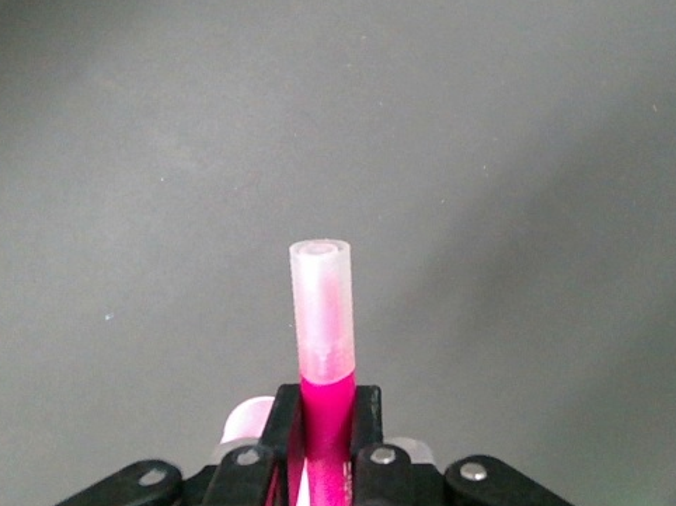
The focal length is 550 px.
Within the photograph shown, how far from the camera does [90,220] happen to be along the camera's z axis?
0.51m

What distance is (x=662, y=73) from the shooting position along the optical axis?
493 millimetres

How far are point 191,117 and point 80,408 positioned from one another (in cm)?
29.8

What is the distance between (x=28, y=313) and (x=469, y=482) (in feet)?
1.70

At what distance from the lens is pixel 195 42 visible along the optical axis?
484 millimetres

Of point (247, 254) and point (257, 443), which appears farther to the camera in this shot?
point (247, 254)

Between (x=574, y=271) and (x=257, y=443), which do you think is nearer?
(x=257, y=443)

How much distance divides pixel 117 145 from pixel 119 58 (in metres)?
0.08

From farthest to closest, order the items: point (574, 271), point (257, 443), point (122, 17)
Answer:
point (574, 271) → point (122, 17) → point (257, 443)

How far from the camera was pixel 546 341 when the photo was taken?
0.53 m

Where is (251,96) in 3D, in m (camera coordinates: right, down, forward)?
(-0.078, -0.143, 0.492)

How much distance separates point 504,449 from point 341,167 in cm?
32.8

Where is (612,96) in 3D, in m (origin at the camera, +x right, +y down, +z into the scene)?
(0.260, -0.149, 0.496)

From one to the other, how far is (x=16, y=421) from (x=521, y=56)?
58.9 cm

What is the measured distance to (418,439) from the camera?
1.795ft

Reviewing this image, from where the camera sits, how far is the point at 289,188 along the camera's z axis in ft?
1.66

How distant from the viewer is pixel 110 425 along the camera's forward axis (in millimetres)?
539

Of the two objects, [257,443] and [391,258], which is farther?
[391,258]

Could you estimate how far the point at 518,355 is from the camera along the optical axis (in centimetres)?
53.5

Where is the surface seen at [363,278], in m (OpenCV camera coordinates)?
(0.025, 0.024, 0.520)

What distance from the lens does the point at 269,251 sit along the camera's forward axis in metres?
0.52

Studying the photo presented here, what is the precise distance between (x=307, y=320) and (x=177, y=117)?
398 mm

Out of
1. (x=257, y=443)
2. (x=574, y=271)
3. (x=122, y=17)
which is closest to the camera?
(x=257, y=443)
